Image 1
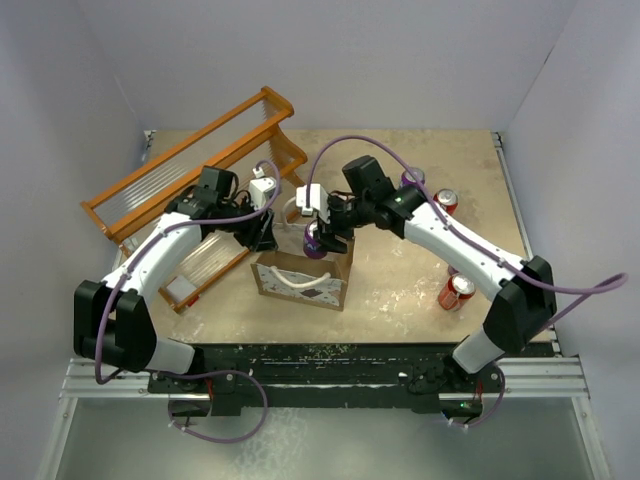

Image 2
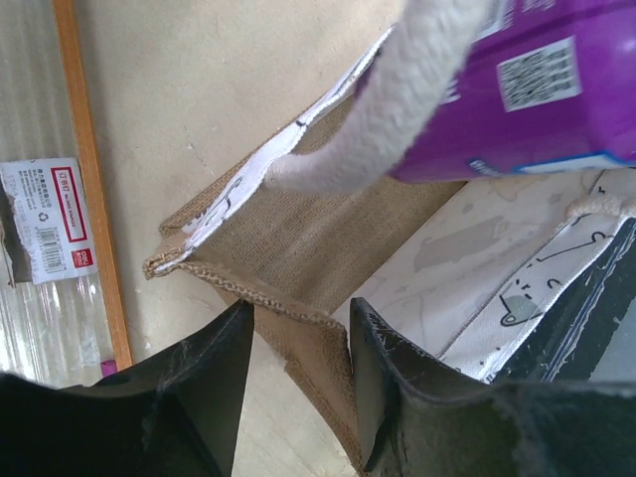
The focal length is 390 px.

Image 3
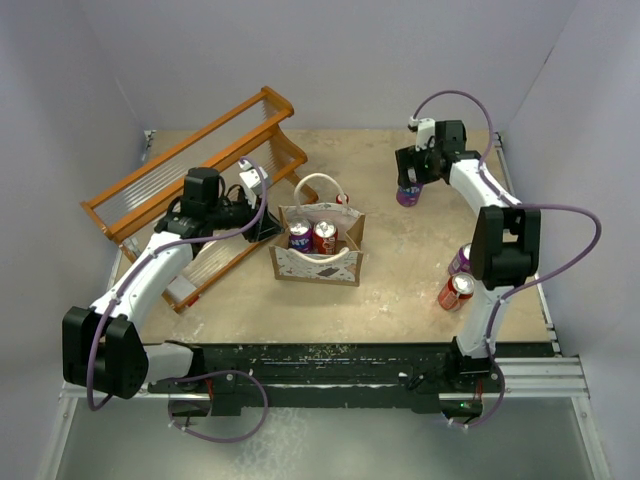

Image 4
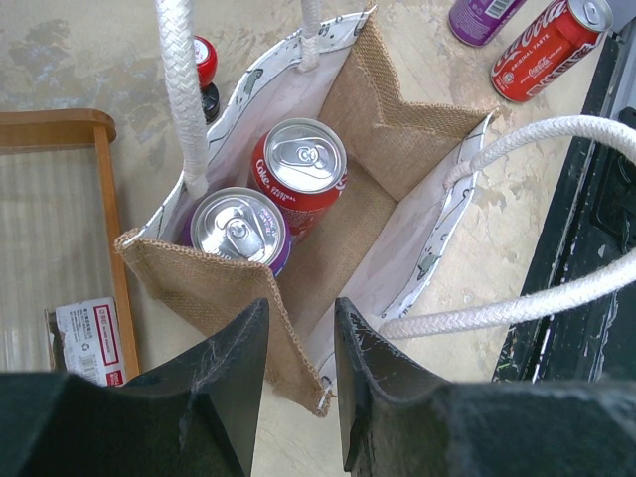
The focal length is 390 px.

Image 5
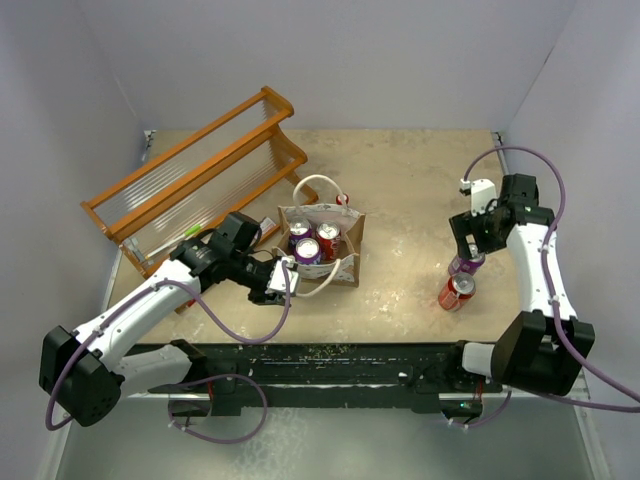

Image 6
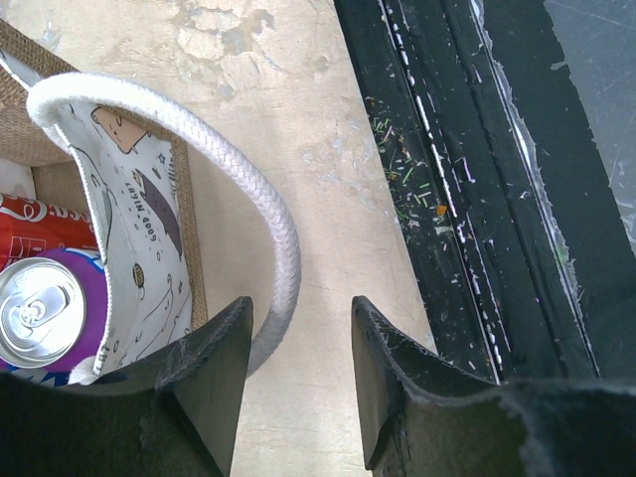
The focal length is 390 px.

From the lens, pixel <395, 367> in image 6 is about 3.2 inches away.
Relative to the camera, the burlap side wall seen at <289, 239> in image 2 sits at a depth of 11.1 inches.
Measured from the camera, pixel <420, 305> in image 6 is 11.1 inches away.
